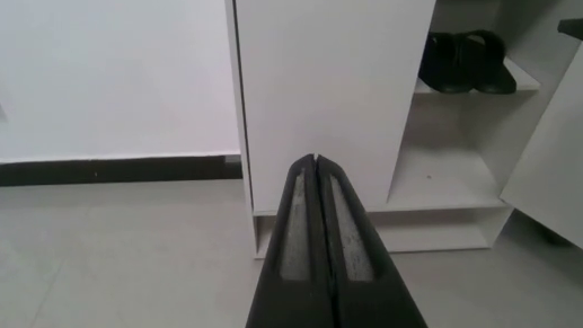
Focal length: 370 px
Along the camera's viewing axis, the surface at x=220, y=81 is 68.2 centimetres out.
Measured from the camera, the surface at x=355, y=126 is 49.1 centimetres away.
Comparing how far the surface at x=370, y=180 and the surface at x=411, y=235 are from the camera, the nearer is the surface at x=370, y=180.
The z-distance from the camera to the surface at x=450, y=27 is 64.8 centimetres.
The surface at x=570, y=258 has a depth from the camera of 68.8 centimetres.
